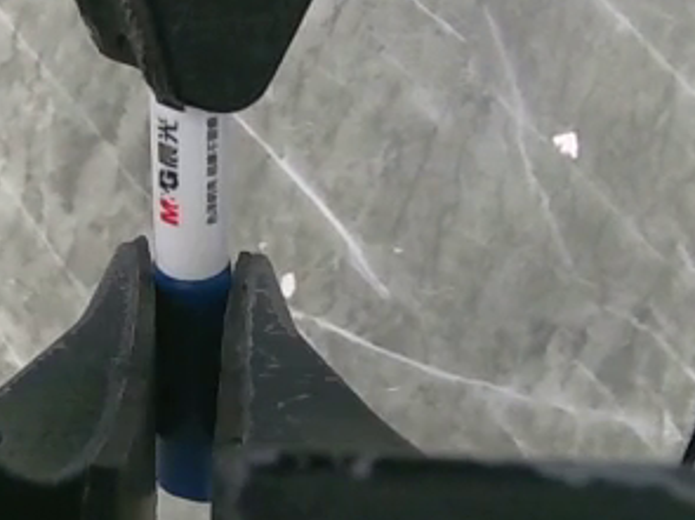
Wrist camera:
Identify the one closer to the camera: the surface at (611, 255) or the surface at (194, 78).
(A) the surface at (194, 78)
(B) the surface at (611, 255)
A
Identify the one closer to the camera: the surface at (366, 88) or the marker at (189, 194).
(A) the marker at (189, 194)
(B) the surface at (366, 88)
A
Identify the one closer to the camera: the surface at (43, 372) or the surface at (611, 422).
(A) the surface at (43, 372)
(B) the surface at (611, 422)
A
depth from camera for the surface at (561, 184)
(A) 12.5 inches
(B) 19.5 inches
A
How far from the surface at (561, 184) is the marker at (189, 194)?
(A) 3.3 inches
(B) 8.8 inches
(C) 5.4 inches
(D) 14.4 inches
B
How far does the surface at (691, 285) lie from the point of view of this shot?
(A) 7.5 inches
(B) 12.4 inches
B
How far from the surface at (691, 285) is the surface at (611, 422)?
(A) 2.1 inches
(B) 1.2 inches
(C) 3.5 inches
A
